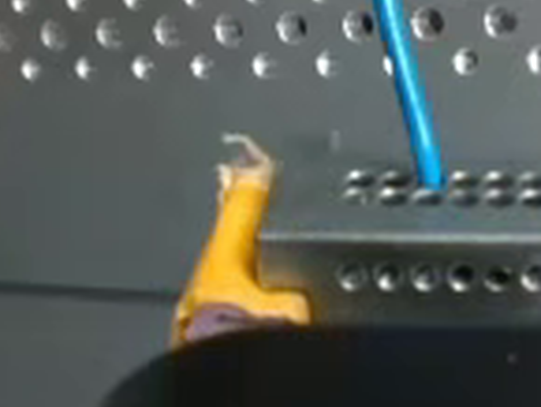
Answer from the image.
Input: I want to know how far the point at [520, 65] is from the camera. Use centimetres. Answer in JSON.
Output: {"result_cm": 27.1}
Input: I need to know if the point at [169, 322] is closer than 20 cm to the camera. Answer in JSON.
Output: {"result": false}
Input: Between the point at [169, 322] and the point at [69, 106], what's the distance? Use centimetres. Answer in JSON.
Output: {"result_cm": 7.2}
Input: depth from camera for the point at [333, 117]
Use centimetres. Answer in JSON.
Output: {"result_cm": 30.2}
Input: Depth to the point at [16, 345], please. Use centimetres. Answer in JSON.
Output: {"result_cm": 38.4}
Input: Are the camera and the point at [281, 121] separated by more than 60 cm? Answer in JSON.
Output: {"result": false}
